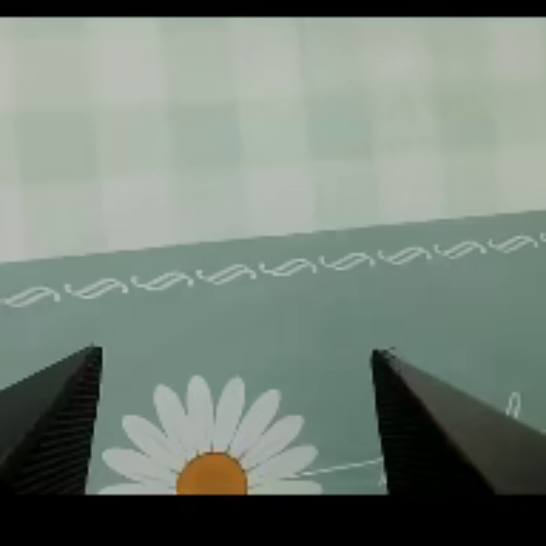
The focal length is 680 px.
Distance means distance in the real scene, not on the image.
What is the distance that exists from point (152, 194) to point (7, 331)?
0.101 metres

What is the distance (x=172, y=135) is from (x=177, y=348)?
11.4 cm

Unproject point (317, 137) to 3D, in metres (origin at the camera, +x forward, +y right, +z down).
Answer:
(0.382, 0.025, -0.076)

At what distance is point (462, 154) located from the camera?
1.324ft

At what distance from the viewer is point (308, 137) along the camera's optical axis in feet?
1.250

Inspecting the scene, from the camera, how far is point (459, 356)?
396 millimetres

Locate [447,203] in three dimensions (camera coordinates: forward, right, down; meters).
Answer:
(0.400, 0.101, -0.040)

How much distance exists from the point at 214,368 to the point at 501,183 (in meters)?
0.201

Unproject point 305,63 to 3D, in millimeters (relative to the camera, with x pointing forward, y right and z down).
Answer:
(383, 18, -117)

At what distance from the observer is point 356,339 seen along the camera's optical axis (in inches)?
15.03

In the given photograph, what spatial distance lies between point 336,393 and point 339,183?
0.383 ft

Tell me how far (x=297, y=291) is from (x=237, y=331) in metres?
0.040

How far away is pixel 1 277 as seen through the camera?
338mm

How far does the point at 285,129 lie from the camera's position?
1.241 ft

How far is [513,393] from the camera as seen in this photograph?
0.404 m

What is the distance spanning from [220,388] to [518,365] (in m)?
0.177

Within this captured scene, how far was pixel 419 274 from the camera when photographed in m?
0.393

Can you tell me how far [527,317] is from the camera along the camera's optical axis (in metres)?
0.408
